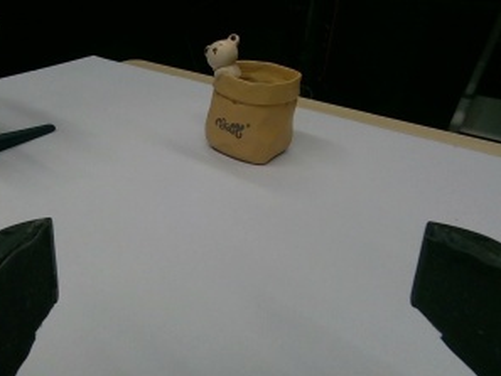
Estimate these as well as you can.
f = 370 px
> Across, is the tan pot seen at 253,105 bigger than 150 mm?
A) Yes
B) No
B
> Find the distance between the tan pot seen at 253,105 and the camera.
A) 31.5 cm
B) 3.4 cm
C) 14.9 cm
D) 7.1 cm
A
